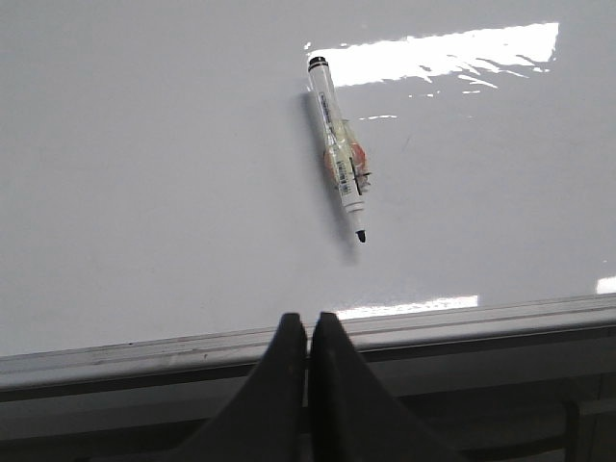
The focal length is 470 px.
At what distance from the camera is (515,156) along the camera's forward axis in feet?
1.170

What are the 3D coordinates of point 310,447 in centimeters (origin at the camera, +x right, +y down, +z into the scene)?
(0.1, 9.5, 19.4)

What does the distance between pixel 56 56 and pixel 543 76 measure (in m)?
0.373

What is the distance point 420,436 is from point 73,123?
34.7 cm

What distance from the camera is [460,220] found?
34.1 cm

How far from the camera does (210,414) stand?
1.064 feet

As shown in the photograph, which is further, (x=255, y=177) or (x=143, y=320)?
(x=255, y=177)

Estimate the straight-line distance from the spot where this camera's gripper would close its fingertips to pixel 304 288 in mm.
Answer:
207

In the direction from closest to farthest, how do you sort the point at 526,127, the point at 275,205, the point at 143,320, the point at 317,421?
the point at 317,421 → the point at 143,320 → the point at 275,205 → the point at 526,127

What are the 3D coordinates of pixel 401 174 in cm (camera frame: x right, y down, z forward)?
(6.8, -2.7, 34.8)

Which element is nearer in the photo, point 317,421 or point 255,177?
point 317,421

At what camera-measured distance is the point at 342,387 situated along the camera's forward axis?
8.0 cm

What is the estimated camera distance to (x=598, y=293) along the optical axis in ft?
1.091

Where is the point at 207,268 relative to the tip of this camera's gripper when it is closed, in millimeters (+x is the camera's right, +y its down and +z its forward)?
(-68, 5, 206)

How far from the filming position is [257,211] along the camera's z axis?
33.5 cm

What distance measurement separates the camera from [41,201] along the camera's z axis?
32.8cm

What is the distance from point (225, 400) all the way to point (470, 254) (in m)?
0.195

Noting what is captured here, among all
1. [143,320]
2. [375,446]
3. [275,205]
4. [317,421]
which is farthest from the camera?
[275,205]

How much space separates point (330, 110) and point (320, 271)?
0.369 ft

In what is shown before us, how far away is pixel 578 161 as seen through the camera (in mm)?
358

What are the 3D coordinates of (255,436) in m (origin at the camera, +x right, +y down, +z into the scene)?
(-0.007, 0.031, 0.066)

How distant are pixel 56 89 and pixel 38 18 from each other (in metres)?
0.063

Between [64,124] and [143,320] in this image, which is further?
[64,124]

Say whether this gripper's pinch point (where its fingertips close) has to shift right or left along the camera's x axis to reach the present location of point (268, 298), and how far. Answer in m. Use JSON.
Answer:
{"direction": "left", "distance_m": 0.027}

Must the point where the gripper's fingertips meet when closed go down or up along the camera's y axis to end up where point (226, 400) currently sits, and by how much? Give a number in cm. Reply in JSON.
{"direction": "down", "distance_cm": 9.3}

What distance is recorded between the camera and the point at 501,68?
0.376 m

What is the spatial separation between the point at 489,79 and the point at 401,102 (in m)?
0.073
